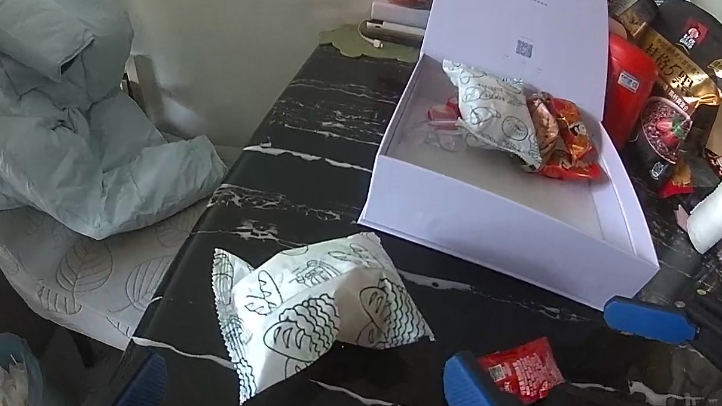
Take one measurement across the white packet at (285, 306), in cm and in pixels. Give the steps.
Real span ~ 8.7 cm
Edges: (220, 329), (395, 270)
Apparent span = sqrt((395 - 220)**2 + (329 - 270)**2) = 185 px
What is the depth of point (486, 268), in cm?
23.5
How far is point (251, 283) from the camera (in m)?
0.180
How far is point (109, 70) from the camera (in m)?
0.609
